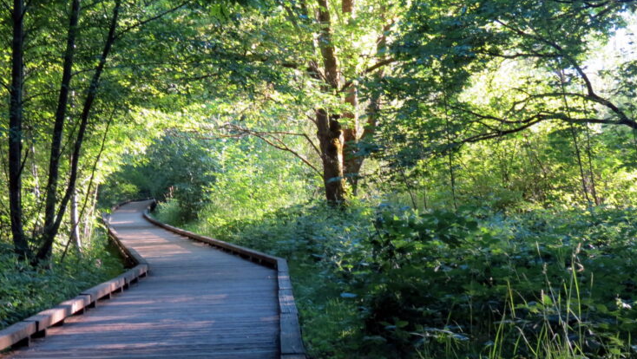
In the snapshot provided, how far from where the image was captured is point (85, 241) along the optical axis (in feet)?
63.2

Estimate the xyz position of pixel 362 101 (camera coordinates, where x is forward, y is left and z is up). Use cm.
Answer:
(1281, -92, 166)

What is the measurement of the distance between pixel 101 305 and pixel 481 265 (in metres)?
5.40

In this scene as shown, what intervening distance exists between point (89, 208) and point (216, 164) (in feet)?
28.5

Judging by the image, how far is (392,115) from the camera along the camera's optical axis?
12.8 meters

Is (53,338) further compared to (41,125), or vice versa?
(41,125)

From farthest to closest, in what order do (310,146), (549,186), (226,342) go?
(310,146) > (549,186) > (226,342)

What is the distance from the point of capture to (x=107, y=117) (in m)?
11.6

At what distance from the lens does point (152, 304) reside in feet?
27.4

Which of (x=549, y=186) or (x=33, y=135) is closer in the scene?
(x=33, y=135)

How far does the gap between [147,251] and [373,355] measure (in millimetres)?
12975

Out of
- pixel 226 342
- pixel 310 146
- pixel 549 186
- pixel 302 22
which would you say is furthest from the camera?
pixel 310 146

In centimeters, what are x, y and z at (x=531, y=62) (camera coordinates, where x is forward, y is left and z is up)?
(1395, -478, 264)

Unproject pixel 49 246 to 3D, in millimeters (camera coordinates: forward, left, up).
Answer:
(9826, 4508, -1133)

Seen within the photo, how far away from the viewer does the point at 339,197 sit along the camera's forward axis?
667 inches

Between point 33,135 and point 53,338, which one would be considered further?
point 33,135

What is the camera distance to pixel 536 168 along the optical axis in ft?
54.3

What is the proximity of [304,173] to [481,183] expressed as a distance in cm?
1239

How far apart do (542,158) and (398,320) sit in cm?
1203

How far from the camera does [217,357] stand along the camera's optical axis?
5101 mm

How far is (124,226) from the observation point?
29157mm

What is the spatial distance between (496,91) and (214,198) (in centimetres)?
1477

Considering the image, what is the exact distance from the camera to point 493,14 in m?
10.5
